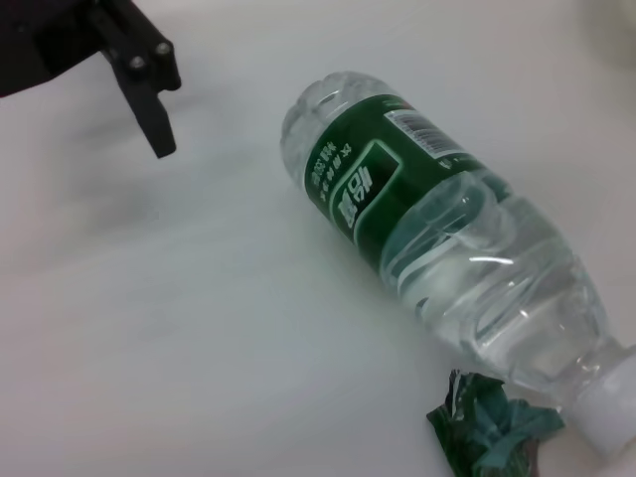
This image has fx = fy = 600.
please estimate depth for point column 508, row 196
That's 21.1 cm.
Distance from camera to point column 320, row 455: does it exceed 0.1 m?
yes
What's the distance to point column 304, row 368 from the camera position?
24.6 cm, roughly.
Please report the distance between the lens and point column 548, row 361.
Somewhere near 18.9 cm.
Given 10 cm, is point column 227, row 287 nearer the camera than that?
no
